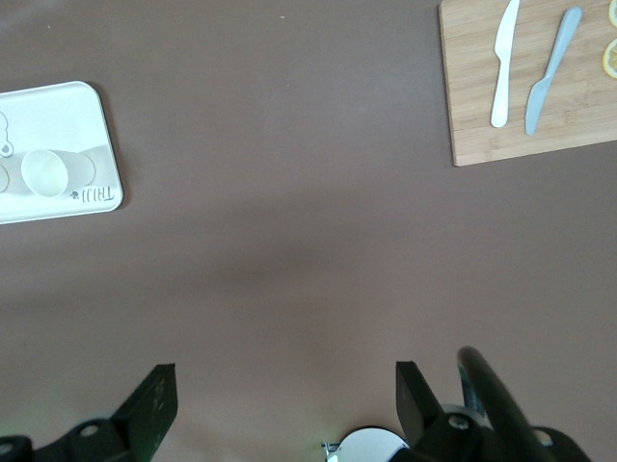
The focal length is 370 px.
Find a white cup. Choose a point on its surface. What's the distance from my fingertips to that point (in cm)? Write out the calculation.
Where the fingertips would meet: at (286, 368), depth ≈ 16.4 cm
White cup: at (52, 173), depth ≈ 60.8 cm
Ahead = object depth - fingertip depth = 60.8 - 16.4 = 44.4 cm
Right of the fingertips ≈ -41.4 cm
Down from the fingertips ≈ -15.7 cm
Total distance = sqrt(ahead^2 + right^2 + down^2) = sqrt(44.4^2 + (-41.4)^2 + (-15.7)^2) = 62.7 cm
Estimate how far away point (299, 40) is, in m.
0.569
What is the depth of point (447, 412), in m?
0.109
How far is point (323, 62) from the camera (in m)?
0.573
